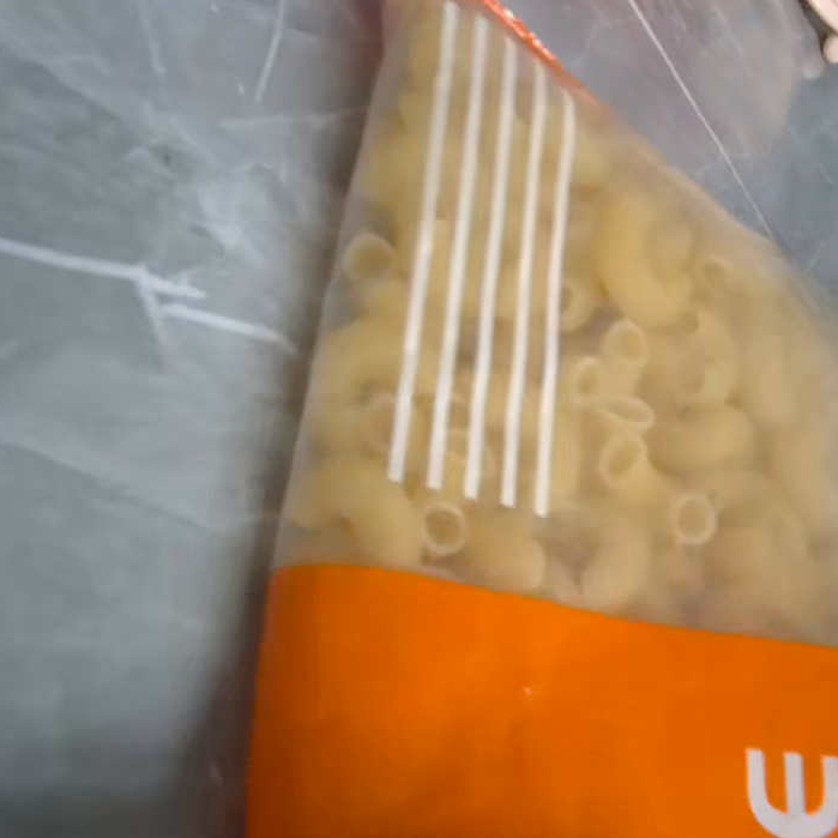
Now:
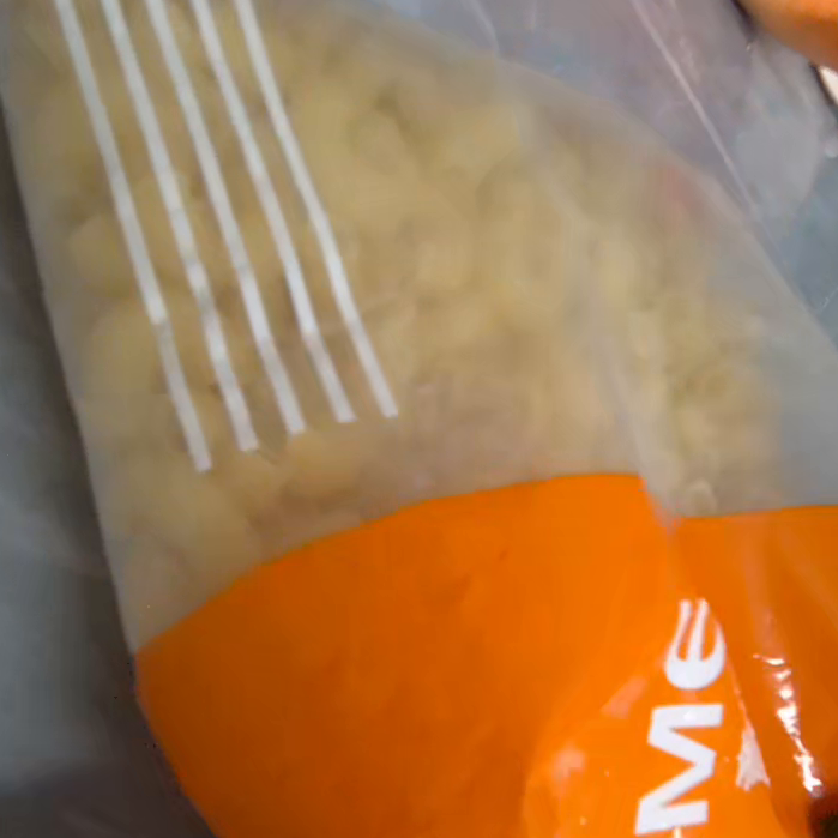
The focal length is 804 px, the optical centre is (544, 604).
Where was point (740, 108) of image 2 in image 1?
[698, 23]
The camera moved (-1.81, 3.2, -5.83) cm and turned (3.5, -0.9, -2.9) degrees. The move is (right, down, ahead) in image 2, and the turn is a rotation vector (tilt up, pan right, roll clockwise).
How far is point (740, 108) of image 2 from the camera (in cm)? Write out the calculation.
Same point in image 1: (698, 23)
Lens distortion: small, but non-square pixels can throw off triangulation
Depth by eye ≈ 35.9 cm
